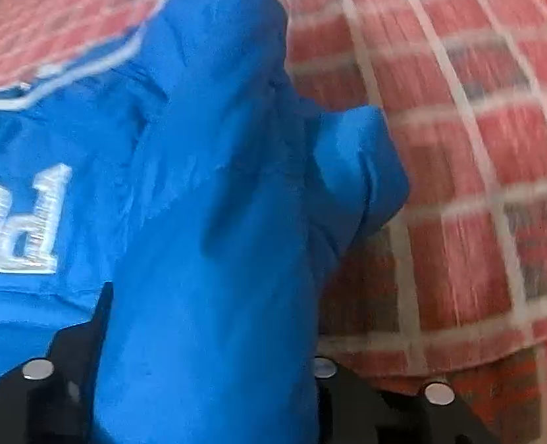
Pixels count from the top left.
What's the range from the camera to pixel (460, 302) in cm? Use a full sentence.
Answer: Pixel (460, 302) appears at a camera distance of 14.3 cm.
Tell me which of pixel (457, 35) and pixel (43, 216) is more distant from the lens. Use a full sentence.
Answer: Comparing pixel (43, 216) and pixel (457, 35), the more distant object is pixel (457, 35).
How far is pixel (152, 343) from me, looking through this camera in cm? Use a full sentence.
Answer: Pixel (152, 343) lies at roughly 7.3 cm from the camera.
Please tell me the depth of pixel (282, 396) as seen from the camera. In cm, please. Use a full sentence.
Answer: The photo places pixel (282, 396) at a depth of 6.8 cm.
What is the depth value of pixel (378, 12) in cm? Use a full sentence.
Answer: From the viewpoint of this photo, pixel (378, 12) is 23.1 cm away.
